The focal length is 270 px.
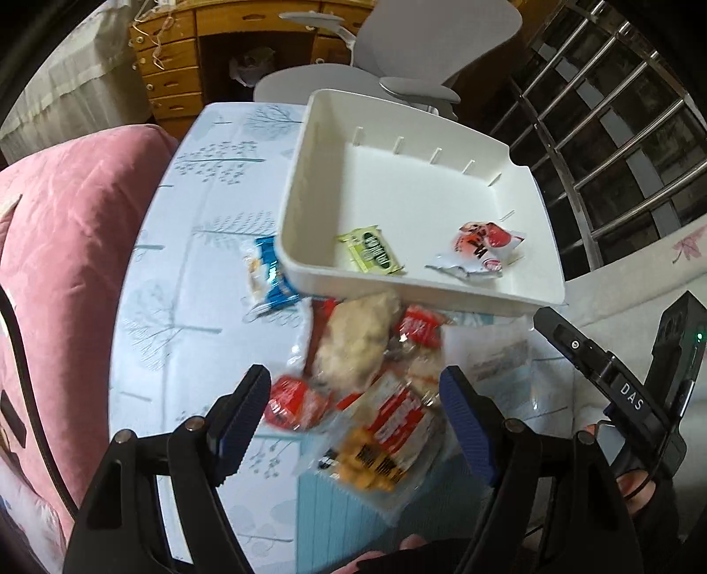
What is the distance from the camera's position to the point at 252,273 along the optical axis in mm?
256

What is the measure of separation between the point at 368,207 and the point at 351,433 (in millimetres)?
253

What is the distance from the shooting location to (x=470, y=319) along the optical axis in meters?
0.312

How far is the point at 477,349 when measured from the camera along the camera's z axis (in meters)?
0.230

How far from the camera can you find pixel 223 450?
2.63 inches

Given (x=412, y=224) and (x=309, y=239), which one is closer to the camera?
(x=309, y=239)

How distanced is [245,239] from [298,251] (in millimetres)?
65

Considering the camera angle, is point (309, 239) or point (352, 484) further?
point (309, 239)

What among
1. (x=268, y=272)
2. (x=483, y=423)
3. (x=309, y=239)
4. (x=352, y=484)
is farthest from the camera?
(x=309, y=239)

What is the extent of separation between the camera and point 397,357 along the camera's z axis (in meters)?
0.246

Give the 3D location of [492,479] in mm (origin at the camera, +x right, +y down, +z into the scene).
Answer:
(40, 51, 58)

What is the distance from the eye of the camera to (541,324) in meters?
0.151

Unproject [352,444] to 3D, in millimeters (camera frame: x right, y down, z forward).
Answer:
(0, 123, 208)

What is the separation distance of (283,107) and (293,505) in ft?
1.768

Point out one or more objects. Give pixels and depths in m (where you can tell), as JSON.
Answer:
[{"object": "white plastic bin", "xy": [309, 168]}, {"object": "crumpled red-and-white wrapper", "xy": [482, 250], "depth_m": 0.269}, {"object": "blue packet", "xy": [270, 276], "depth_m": 0.252}, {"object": "green packet", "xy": [371, 254], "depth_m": 0.283}, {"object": "small red packet", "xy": [294, 402], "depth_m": 0.208}, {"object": "pale tree-patterned tablecloth", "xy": [186, 265], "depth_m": 0.257}]

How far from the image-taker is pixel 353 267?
293 millimetres

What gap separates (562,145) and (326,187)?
55.8 centimetres

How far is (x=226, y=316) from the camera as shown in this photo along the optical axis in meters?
0.254
